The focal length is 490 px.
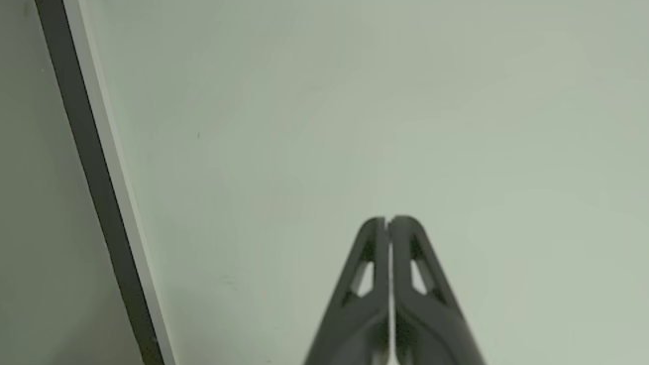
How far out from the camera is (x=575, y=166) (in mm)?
707

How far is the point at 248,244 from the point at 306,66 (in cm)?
33.1

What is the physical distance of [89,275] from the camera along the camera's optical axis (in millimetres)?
841

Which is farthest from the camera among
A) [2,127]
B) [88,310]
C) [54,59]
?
[88,310]

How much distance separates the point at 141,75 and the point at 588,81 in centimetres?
64.6

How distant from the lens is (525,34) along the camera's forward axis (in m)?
0.64

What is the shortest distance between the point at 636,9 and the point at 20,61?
2.710 ft

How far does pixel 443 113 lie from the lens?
27.58 inches

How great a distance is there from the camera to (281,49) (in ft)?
2.27

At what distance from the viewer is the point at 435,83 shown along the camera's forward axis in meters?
0.68

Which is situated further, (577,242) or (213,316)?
(213,316)

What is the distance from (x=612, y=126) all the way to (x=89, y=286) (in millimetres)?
873

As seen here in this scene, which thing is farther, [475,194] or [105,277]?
[105,277]

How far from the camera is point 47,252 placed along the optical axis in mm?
739

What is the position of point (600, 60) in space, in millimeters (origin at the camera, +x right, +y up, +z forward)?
(385, 172, 633)

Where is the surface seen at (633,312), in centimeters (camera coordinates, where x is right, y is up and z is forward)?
(56.3, -23.8, 81.1)

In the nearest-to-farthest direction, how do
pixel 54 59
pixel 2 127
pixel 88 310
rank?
pixel 2 127 < pixel 54 59 < pixel 88 310

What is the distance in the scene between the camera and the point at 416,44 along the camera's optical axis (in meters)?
0.66

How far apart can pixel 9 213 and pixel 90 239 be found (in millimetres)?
183

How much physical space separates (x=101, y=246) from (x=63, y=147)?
7.54 inches

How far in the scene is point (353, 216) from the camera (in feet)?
2.62

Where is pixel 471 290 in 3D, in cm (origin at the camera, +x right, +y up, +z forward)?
(26.3, -19.2, 83.4)
